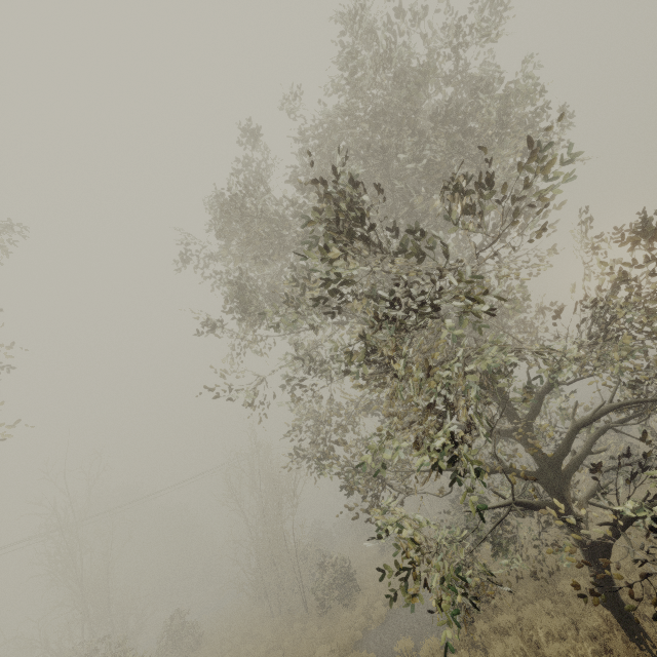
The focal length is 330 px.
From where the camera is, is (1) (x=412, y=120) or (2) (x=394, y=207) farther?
(2) (x=394, y=207)

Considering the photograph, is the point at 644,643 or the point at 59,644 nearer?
the point at 644,643

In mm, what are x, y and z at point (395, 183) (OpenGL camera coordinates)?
(1595, 3446, -7793)

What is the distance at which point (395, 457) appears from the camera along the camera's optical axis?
4004 mm

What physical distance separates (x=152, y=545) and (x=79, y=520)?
26134 millimetres

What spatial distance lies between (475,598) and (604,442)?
16.8m

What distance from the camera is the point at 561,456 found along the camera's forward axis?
7266mm

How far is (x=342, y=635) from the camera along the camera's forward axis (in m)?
13.7

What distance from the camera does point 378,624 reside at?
45.6 ft

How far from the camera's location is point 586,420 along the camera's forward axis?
692cm

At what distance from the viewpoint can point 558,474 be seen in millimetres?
7312

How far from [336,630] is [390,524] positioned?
1272cm

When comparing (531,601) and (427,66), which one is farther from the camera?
(531,601)

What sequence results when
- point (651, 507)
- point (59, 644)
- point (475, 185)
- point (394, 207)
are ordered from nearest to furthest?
point (475, 185) < point (651, 507) < point (394, 207) < point (59, 644)

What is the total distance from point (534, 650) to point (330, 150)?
13.8m

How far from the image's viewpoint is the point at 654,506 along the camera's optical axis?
5.73 meters

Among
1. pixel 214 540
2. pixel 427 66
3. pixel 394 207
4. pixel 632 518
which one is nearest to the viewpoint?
pixel 632 518

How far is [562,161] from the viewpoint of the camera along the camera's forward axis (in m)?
3.87

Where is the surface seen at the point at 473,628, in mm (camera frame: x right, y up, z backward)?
(4588, -9483, -10375)

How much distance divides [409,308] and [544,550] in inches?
577
